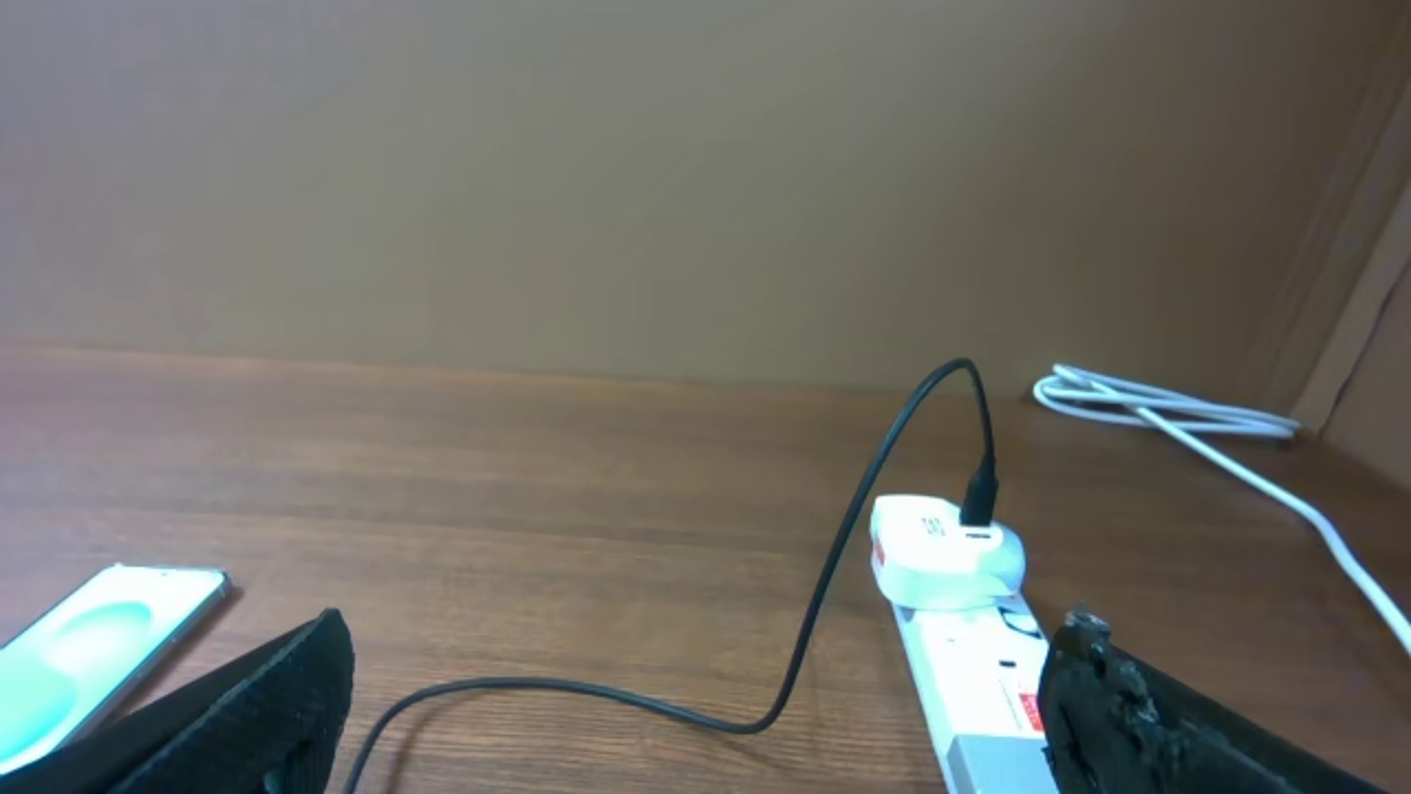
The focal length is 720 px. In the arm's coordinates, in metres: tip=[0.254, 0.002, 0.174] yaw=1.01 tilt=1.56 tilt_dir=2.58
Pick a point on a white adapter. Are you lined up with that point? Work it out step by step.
White adapter: at (949, 550)
Going straight down, the gripper lands: below the image
Error right in the image ≈ 0.128 m
Error up in the image ≈ 0.208 m
Image right, in the arm's axes = (cos(yaw), sin(yaw)) = (cos(1.01), sin(1.01)) = (0.532, 0.847)
Image up, in the arm's axes = (-sin(yaw), cos(yaw)) = (-0.847, 0.532)
Move = error right × image right + error up × image up = 0.128 × (0.532, 0.847) + 0.208 × (-0.847, 0.532) = (-0.108, 0.219) m
New position = tip + move = (0.254, 0.002) + (-0.108, 0.219) = (0.146, 0.221) m
Length of the move = √((-0.108)² + 0.219²) = 0.244 m
Lined up (within 0.02 m)? 0.244 ≥ 0.02, so no
